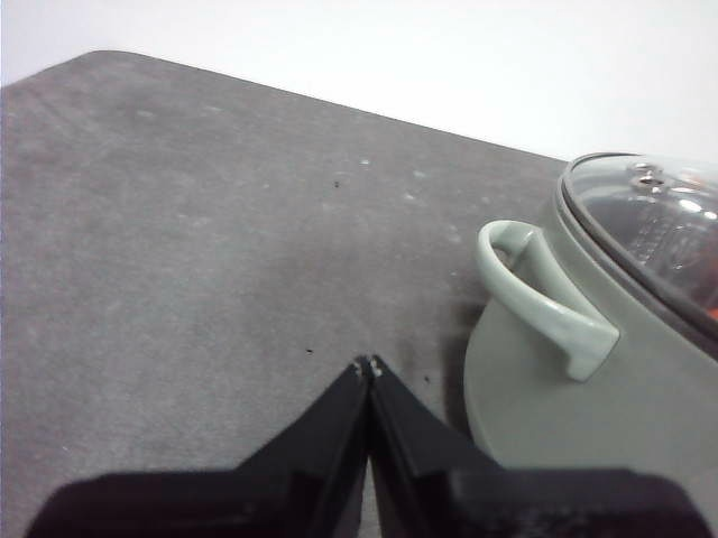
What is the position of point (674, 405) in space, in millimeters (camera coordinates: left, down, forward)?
(-94, 42, 157)

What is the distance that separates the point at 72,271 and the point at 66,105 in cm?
27.8

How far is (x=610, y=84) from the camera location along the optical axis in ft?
2.385

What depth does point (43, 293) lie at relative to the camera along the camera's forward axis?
0.286 metres

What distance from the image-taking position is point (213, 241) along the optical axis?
1.211 feet

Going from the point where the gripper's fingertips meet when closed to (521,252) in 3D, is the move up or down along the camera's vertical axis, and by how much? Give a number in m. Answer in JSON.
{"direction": "up", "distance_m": 0.034}

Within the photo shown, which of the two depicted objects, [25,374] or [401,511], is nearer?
[401,511]

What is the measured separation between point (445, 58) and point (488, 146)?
13.6cm

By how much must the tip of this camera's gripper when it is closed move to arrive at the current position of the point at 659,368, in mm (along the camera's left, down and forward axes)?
(-92, 4, 29)

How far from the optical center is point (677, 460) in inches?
6.20

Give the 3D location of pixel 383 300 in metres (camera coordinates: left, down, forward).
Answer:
(-0.011, 0.022, 0.361)

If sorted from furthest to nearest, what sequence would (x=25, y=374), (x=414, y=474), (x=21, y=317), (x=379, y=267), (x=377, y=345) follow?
1. (x=379, y=267)
2. (x=377, y=345)
3. (x=21, y=317)
4. (x=25, y=374)
5. (x=414, y=474)

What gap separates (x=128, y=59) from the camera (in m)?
0.667

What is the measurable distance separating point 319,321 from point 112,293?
123 mm

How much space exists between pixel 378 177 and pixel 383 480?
46.6 cm

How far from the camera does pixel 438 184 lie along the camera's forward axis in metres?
0.574

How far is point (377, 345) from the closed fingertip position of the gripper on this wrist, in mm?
190

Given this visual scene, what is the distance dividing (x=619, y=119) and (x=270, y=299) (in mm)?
654

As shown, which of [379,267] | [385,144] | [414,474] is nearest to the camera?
[414,474]

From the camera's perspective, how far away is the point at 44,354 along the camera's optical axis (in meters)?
0.253

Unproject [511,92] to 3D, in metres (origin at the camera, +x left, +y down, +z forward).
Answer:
(-0.204, -0.253, 0.728)

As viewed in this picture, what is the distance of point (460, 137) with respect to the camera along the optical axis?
0.748m

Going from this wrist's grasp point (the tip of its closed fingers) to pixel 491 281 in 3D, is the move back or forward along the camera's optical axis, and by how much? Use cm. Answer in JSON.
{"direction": "forward", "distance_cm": 5.3}

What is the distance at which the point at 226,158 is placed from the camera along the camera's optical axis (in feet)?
1.610

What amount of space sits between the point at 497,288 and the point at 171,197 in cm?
30.7

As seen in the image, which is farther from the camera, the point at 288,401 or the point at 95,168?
the point at 95,168

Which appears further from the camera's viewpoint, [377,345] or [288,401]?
[377,345]
